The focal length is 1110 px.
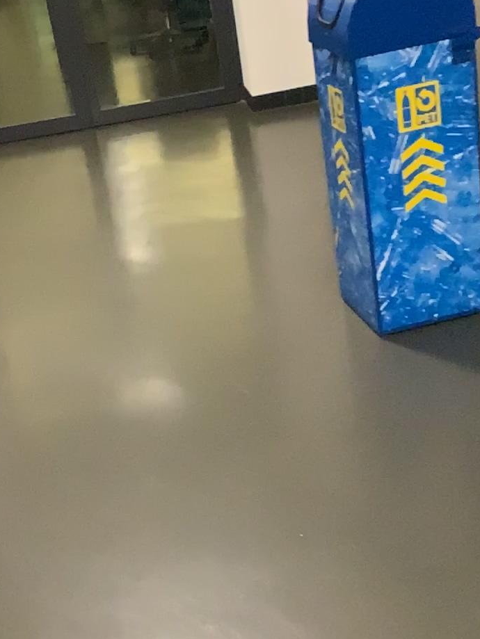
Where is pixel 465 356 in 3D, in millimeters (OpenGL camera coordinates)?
(649, -105, -3200)

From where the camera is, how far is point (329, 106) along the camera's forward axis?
3.33 metres

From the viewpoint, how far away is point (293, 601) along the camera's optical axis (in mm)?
2270

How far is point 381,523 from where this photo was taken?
2.48 m

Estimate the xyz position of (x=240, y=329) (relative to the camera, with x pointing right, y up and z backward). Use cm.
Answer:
(0, -3, -355)

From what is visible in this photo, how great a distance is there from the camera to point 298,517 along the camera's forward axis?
8.34 feet

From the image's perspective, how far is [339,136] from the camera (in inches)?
130

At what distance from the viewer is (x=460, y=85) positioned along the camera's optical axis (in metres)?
3.22

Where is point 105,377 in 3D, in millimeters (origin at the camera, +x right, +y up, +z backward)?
(-410, -174, -3352)

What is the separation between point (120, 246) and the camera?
4457 millimetres

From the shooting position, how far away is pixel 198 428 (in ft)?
9.77

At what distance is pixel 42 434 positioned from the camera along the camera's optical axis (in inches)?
121
